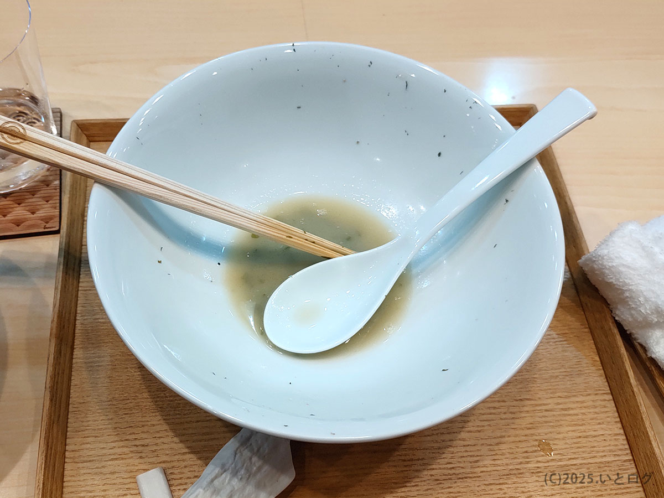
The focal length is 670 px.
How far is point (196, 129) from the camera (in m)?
0.33
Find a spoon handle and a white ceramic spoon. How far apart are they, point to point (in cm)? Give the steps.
Spoon handle: at (507, 160), depth ≈ 29.9 cm
White ceramic spoon: at (378, 269), depth ≈ 32.3 cm
Offset in the image plane ≈ 7.5 cm
Depth offset = 32.3 − 29.9 = 2.4 cm
Straight-line distance = √(offset in the image plane² + depth offset²) = √(7.5² + 2.4²) = 7.9 cm
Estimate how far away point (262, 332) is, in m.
0.31
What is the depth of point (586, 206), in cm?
36.9
